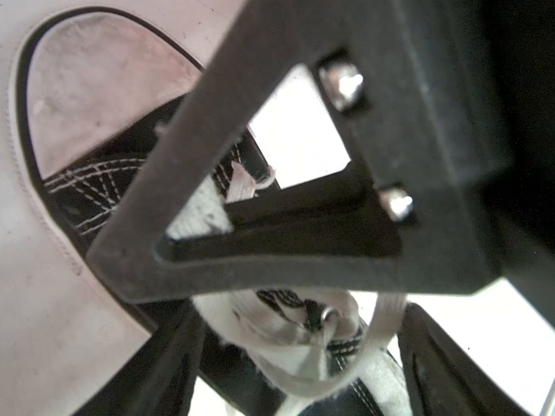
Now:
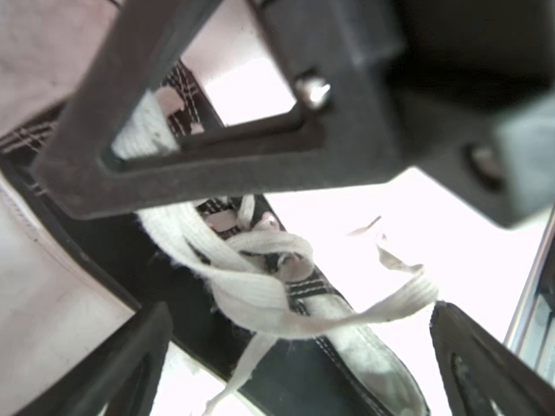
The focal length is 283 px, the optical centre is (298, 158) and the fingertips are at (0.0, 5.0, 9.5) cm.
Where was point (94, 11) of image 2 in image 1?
[137, 44]
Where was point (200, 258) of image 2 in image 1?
[245, 328]
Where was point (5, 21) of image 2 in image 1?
[52, 60]
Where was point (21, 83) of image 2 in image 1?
[67, 124]
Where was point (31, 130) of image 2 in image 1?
[76, 172]
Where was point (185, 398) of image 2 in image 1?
out of view
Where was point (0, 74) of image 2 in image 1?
[48, 114]
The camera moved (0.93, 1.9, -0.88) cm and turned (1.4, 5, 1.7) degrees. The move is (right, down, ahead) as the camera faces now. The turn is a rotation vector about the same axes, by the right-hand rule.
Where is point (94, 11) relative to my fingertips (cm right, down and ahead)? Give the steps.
Match in image 1: (137, 44)
Lens distortion: small
With the camera's turn undone = (137, 44) rotated by (-1.4, -5, -1.7) degrees = (101, 51)
Shift in y = 51 − 11 = 40 px
Pixels from centre = 51 − 158 = -107 px
Depth = (focal length × move down − pixels from centre × move ahead) ÷ shift = (283 × 1.9 − (-107) × (-0.88)) ÷ 40 = (537.7 − 94.16) ÷ 40 = 443.54 ÷ 40 = 11.1 cm
Right of the camera ≈ -8.1 cm
Down from the camera ≈ -5.4 cm
Offset = (right, down, depth) − fingertips = (-8.1, -5.4, 11.1) − (0.0, 5.0, 9.5) = (-8.1, -10.4, 1.6) cm
If I closed now, would that point be between the fingertips? no
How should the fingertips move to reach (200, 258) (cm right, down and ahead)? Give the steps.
Match in image 1: (245, 328)
Lens distortion: small
With the camera's turn undone = (245, 328) rotated by (-1.4, -5, -1.7) degrees = (223, 343)
Shift in y = 343 − 258 = 85 px
Pixels from centre = 343 − 158 = 185 px
Depth = (focal length × move down − pixels from centre × move ahead) ÷ shift = (283 × 1.9 − 185 × (-0.88)) ÷ 85 = (537.7 − (-162.8)) ÷ 85 = 700.5 ÷ 85 = 8.2 cm
Right of the camera ≈ -2.9 cm
Down from the camera ≈ 2.7 cm
Offset = (right, down, depth) − fingertips = (-2.9, 2.7, 8.2) − (0.0, 5.0, 9.5) = (-2.9, -2.3, -1.3) cm
If I closed now, would that point be between the fingertips? no
